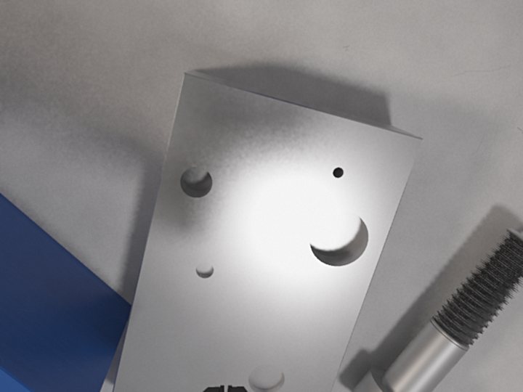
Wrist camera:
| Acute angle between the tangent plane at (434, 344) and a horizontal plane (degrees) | 48 |
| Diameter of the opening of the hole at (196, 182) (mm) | 11 |
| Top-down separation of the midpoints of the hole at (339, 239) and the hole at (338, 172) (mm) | 25 |
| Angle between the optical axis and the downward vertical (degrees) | 17 |
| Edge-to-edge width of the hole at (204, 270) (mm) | 6 |
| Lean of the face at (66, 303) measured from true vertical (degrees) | 0 |
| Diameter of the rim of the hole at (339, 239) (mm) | 22 |
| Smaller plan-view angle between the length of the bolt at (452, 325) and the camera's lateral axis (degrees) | 56 |
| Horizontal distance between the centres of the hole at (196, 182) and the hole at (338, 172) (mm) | 49 |
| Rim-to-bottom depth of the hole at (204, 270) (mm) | 3 |
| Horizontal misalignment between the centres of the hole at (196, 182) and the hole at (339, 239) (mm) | 55 |
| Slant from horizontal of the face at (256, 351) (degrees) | 0 |
